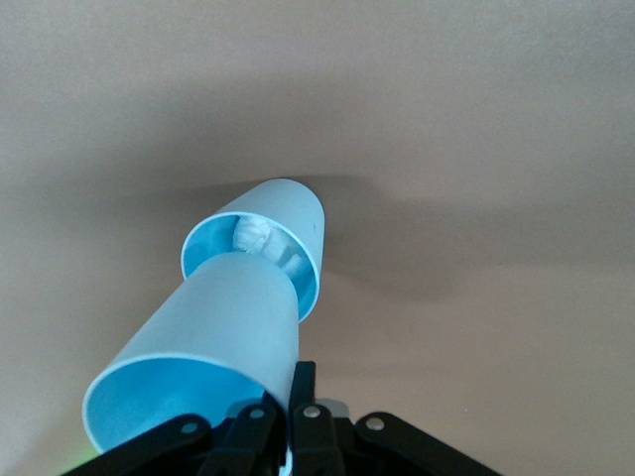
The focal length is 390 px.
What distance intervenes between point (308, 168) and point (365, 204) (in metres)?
0.05

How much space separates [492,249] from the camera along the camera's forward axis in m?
0.26

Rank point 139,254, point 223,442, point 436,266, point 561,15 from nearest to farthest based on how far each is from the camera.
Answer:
point 223,442 → point 561,15 → point 436,266 → point 139,254

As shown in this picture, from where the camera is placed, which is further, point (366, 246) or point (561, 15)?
point (366, 246)

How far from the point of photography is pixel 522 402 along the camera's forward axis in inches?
12.55

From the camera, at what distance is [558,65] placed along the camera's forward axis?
0.681 feet

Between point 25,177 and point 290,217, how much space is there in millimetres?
239

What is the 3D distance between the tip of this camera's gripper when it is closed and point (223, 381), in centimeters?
4.1

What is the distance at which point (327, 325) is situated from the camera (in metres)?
0.32

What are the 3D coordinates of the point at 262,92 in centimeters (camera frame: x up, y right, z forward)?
(9.2, -3.6, 24.0)

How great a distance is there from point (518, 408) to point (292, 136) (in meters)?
0.29

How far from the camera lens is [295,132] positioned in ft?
0.81

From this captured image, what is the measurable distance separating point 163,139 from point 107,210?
0.08m

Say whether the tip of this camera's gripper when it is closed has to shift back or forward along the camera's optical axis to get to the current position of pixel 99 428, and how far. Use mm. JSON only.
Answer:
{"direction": "back", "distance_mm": 27}

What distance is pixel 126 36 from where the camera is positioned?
236mm

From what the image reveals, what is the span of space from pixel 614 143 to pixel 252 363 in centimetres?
23.5

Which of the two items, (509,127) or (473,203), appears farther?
(473,203)

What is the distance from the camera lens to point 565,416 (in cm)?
31.8

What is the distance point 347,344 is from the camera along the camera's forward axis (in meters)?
0.32

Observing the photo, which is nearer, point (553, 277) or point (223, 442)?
point (223, 442)

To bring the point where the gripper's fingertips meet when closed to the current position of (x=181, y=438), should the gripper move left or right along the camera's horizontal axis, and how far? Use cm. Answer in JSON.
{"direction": "left", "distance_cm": 2.7}

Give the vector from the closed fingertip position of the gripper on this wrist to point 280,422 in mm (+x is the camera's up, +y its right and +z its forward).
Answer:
(0, -2, -40)

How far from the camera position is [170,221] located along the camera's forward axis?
0.961 feet

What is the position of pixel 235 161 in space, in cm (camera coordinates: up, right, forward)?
(5.4, -5.8, 26.3)

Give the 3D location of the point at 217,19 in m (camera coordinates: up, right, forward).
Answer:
(0.129, -0.060, 0.223)

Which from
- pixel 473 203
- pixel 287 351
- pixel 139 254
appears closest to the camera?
pixel 287 351

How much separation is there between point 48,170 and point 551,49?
13.66 inches
